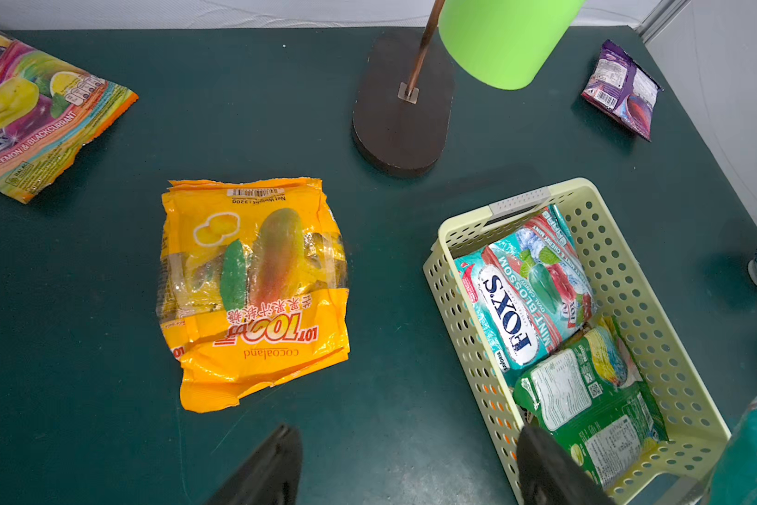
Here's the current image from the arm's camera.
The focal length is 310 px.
The alignment correction needed for the basket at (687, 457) in the gripper frame is 27 centimeters right and 20 centimeters down.
To be in line with the orange-yellow candy bag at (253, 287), the fingertips should slide 13 centimeters left.
Projected onto the approach axis, the distance from the fingertips to the basket comes to 13 centimeters.
